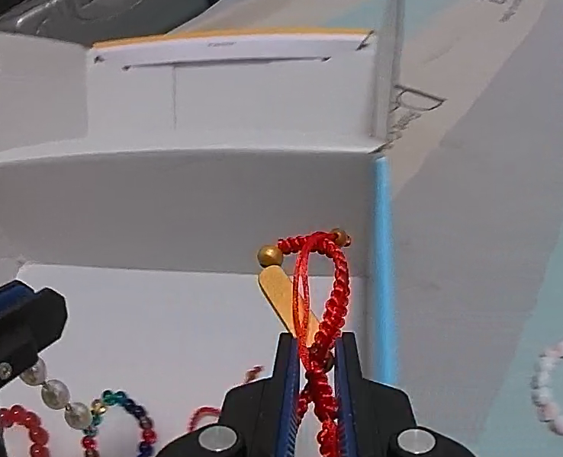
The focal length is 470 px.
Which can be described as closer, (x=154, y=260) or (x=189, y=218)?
(x=189, y=218)

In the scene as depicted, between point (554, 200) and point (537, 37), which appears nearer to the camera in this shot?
point (554, 200)

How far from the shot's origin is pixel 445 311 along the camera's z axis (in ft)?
1.036

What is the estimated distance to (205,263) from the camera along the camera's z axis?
35.6 centimetres

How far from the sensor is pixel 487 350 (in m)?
0.288

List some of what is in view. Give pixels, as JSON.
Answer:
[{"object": "red braided bracelet", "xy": [320, 317]}, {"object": "red bead bracelet", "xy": [36, 450]}, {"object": "multicoloured bead bracelet", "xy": [118, 423]}]

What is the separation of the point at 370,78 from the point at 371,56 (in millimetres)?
23

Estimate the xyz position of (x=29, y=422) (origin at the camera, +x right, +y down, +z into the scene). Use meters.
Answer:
(-0.180, 0.135, 0.277)

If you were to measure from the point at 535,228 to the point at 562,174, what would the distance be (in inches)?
3.69

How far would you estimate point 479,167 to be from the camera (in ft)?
1.389

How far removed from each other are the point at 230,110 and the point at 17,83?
0.227 m

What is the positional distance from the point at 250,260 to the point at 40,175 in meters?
0.170

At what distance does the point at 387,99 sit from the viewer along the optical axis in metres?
0.266

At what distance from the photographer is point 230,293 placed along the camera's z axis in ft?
1.139

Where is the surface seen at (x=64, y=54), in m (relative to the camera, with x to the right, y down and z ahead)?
(-0.242, -0.191, 0.455)

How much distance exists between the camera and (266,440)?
7.8 cm

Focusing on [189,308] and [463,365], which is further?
[189,308]

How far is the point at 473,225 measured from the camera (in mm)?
370
